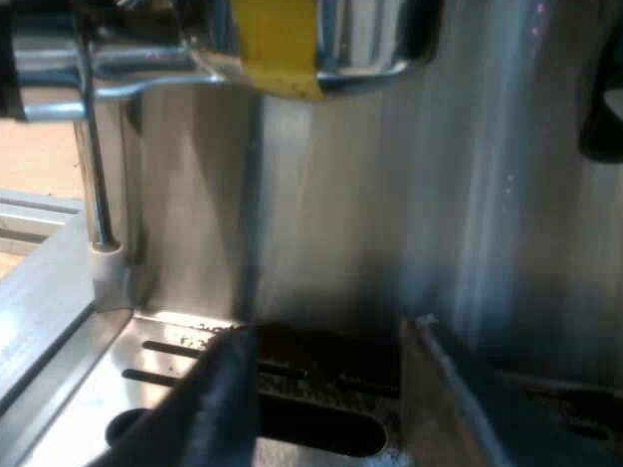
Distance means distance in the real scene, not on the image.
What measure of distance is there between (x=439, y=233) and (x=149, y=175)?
0.350ft

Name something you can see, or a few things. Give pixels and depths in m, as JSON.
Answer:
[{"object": "espresso machine", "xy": [391, 194], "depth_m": 0.208}]

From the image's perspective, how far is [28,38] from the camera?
0.12 metres

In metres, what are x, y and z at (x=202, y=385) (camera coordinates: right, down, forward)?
(-0.018, 0.025, 0.102)

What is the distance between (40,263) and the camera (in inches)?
11.93

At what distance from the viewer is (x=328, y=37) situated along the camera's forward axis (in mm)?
114

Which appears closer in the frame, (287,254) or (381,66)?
(381,66)

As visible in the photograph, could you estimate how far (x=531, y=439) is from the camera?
75 mm

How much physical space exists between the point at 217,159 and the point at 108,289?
0.08 m

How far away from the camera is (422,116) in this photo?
0.20m

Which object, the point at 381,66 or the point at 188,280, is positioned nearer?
the point at 381,66

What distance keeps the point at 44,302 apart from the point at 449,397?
0.23 m

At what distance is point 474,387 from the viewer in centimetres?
9.0

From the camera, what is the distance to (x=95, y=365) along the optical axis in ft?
0.77

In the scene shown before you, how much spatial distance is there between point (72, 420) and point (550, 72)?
19.2cm

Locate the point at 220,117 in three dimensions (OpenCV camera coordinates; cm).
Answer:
(-3.1, -4.0, 21.0)

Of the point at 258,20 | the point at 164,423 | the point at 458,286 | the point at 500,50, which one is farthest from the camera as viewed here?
the point at 458,286

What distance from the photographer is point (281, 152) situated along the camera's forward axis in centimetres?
21.0
